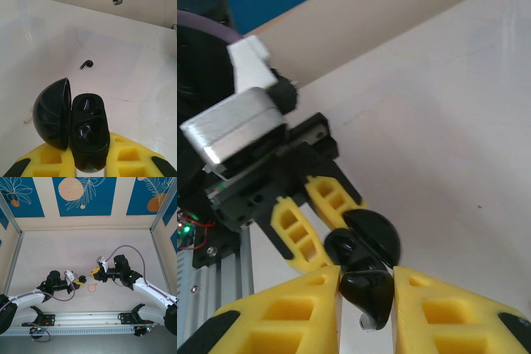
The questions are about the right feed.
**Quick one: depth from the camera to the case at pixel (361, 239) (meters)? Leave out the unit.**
0.176

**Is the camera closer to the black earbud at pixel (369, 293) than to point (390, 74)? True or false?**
true

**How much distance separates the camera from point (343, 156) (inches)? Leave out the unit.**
17.4

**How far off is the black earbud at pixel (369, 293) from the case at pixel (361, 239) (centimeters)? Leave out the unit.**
9.5

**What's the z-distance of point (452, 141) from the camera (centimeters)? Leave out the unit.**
37.9

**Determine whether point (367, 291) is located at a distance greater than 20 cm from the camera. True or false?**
false

